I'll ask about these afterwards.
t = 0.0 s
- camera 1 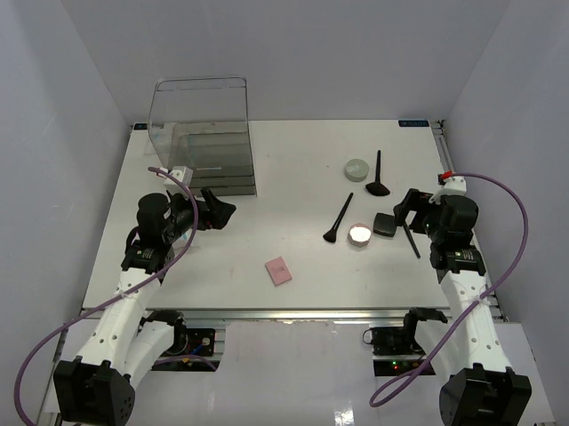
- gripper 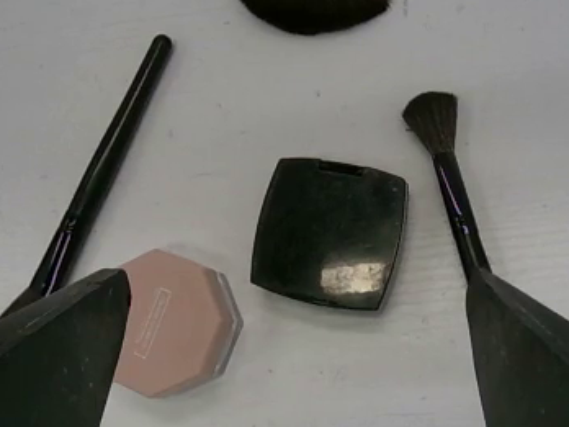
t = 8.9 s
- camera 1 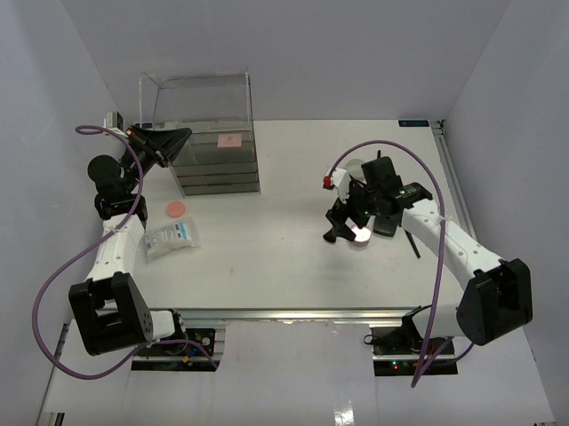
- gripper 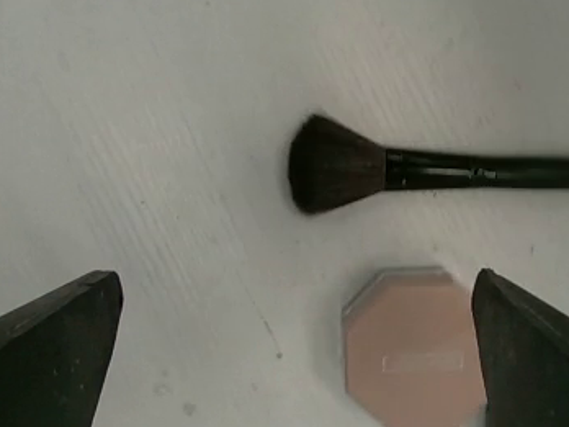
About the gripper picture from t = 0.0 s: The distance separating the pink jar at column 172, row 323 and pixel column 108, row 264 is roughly 6.7 cm.
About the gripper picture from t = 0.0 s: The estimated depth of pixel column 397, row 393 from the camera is 28.8 cm.
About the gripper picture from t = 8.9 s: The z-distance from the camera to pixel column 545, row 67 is 26.2 cm.
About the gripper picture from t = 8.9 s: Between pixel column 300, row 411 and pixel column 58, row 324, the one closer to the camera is pixel column 58, row 324.
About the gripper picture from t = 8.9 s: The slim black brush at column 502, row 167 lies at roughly 26.1 cm from the camera.
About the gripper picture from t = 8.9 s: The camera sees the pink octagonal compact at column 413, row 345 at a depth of 25.4 cm.
